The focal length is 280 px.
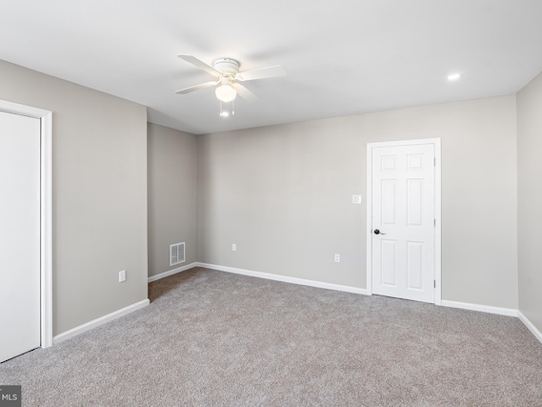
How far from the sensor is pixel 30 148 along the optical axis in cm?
248

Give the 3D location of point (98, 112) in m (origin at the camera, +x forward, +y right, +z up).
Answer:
(2.99, -1.86, 0.97)

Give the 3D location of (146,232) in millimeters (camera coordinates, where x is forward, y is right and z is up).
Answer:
(3575, -1600, -366)

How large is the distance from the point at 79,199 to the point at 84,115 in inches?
34.1

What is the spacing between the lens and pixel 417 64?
2488 mm

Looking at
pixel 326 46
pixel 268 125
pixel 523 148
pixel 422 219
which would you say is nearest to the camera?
pixel 326 46

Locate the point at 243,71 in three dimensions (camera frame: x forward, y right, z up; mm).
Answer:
(2539, -251, 1185)

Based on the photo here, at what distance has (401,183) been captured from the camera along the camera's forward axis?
12.5 feet

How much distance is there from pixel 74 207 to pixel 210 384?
213cm

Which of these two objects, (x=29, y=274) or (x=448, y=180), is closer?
(x=29, y=274)

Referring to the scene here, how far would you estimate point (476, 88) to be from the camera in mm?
3074

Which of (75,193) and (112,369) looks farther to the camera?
(75,193)

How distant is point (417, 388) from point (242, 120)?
3.72m

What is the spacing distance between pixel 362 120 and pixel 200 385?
11.9 ft

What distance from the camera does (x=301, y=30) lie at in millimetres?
1942

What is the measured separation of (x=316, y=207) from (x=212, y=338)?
239 centimetres

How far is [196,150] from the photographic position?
17.6 ft

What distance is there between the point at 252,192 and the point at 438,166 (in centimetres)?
271

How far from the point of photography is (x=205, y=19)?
1.81 meters

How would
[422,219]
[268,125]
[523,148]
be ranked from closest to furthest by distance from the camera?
[523,148] → [422,219] → [268,125]

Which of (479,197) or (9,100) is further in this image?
(479,197)

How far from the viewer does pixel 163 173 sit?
467 centimetres

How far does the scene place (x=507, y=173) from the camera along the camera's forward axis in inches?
132
